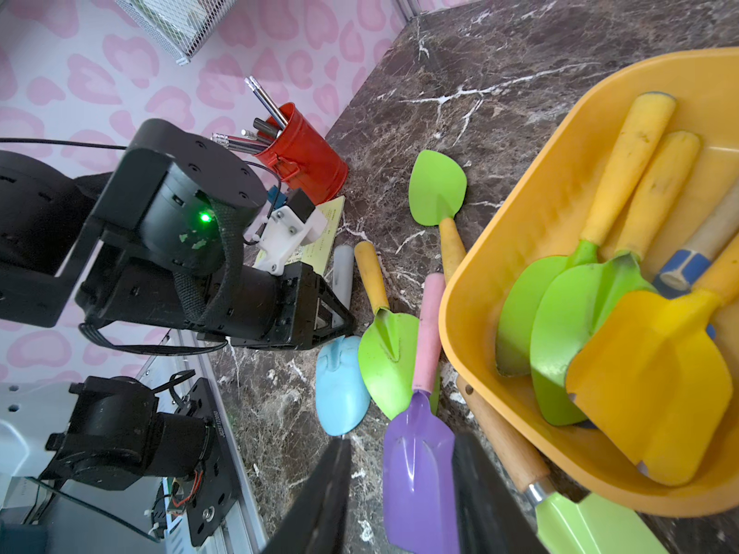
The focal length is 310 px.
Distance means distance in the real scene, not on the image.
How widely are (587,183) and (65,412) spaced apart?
1.611 feet

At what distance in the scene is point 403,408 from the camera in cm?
25.3

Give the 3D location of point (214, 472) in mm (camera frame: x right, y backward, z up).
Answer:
(-179, -376, -211)

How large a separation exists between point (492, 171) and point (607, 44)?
17.0cm

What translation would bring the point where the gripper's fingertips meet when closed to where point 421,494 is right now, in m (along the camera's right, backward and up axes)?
(0.029, -0.124, -0.094)

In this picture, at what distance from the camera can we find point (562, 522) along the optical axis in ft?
0.54

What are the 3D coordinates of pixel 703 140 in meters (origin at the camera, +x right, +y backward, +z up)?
(0.240, -0.203, 0.092)

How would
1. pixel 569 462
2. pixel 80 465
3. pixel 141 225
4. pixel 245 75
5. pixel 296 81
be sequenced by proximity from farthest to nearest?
pixel 296 81 → pixel 245 75 → pixel 80 465 → pixel 141 225 → pixel 569 462

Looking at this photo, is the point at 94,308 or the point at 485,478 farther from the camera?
the point at 94,308

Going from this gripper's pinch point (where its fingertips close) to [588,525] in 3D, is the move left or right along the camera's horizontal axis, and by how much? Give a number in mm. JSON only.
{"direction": "right", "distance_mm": 110}

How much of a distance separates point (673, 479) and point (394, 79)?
60.6cm

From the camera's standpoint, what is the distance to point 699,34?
0.25 meters

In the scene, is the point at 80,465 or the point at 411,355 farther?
the point at 80,465

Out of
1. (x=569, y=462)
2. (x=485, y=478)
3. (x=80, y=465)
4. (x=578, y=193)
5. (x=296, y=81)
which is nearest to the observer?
(x=485, y=478)

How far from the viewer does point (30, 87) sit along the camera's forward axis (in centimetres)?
45.7

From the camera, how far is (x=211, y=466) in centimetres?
38.2

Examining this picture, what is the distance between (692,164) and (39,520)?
40.22 inches

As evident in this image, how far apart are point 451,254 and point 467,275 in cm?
6.2

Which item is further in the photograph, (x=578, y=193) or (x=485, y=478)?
(x=578, y=193)

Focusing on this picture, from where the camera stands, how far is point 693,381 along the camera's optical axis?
156 millimetres

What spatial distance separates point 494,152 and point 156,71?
0.53 metres

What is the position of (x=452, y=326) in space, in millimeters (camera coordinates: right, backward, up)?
(59, -214, -32)

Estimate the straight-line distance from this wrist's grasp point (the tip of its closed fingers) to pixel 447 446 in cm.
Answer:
14.3

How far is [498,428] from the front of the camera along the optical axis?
0.20 m

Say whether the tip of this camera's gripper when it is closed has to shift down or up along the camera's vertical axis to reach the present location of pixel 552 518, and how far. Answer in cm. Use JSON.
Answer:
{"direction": "down", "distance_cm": 7.7}

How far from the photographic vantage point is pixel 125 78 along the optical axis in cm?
49.9

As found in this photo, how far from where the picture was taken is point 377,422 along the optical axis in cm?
28.4
